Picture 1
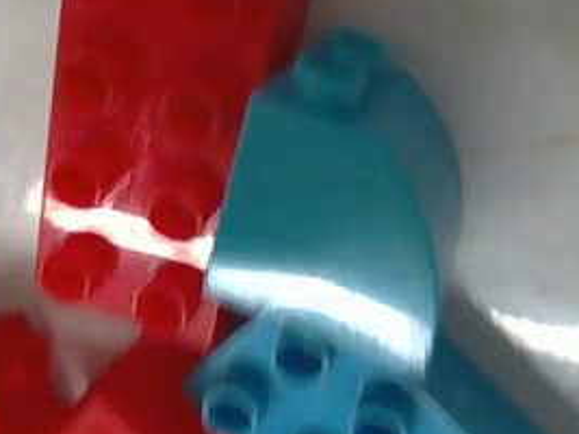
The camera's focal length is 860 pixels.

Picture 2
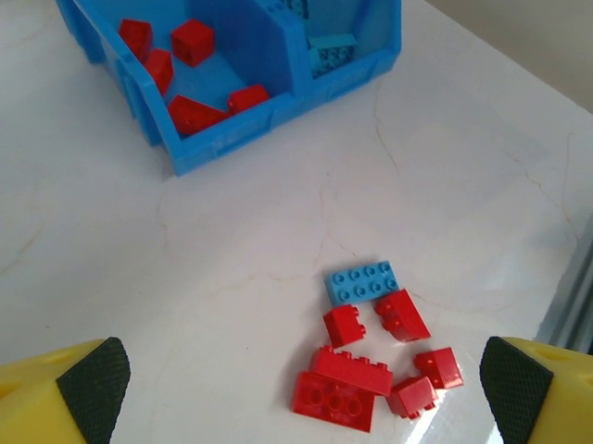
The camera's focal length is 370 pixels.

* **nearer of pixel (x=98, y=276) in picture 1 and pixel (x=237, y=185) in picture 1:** Pixel (x=237, y=185) in picture 1
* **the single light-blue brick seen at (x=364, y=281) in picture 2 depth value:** 13.4 inches
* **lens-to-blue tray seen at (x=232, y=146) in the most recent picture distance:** 14.5 inches
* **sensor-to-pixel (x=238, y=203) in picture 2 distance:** 14.7 inches
